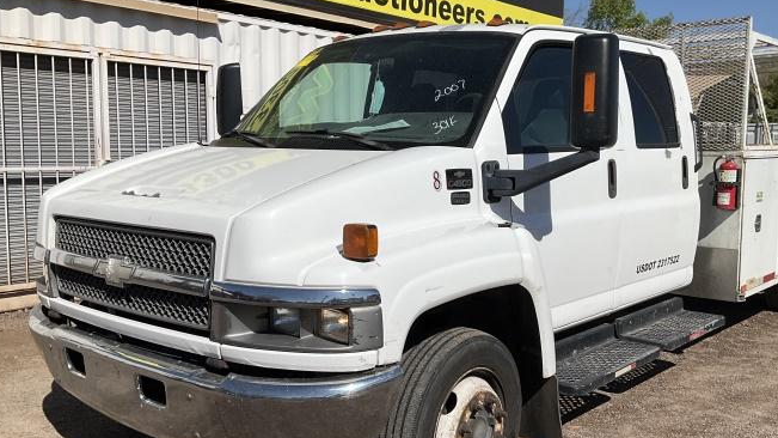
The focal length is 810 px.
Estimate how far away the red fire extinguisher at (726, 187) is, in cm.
567.2
